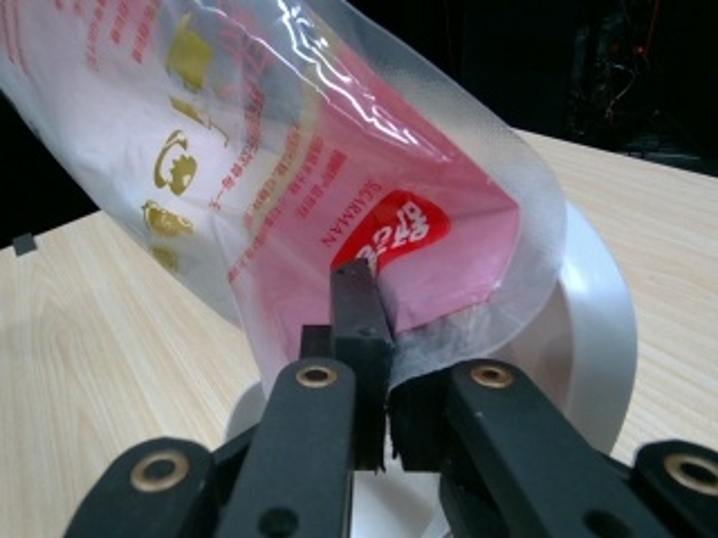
The camera is separated from the bag at (250, 169) by 140 mm.
The distance of the surface at (207, 420) from the bag at (250, 169) is about 203 mm.
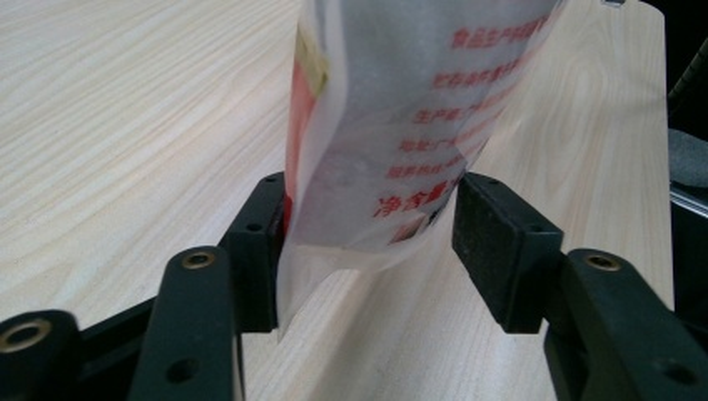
The camera is separated from the surface at (206, 131) by 204 mm.
The distance of the surface at (273, 20) from the surface at (483, 385) is about 281 mm.
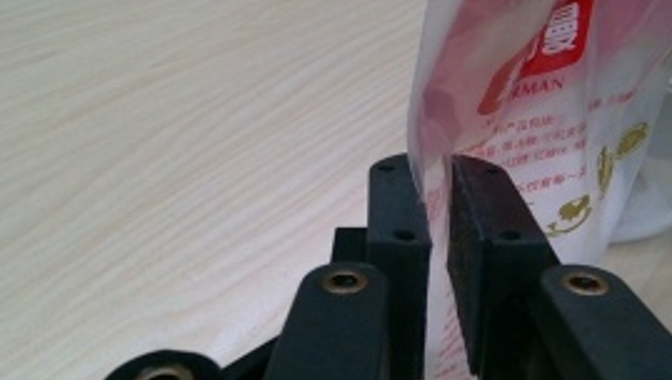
The camera is separated from the surface at (166, 106) by 355 mm.
The distance of the surface at (1, 103) from the surface at (523, 371) is about 366 mm.
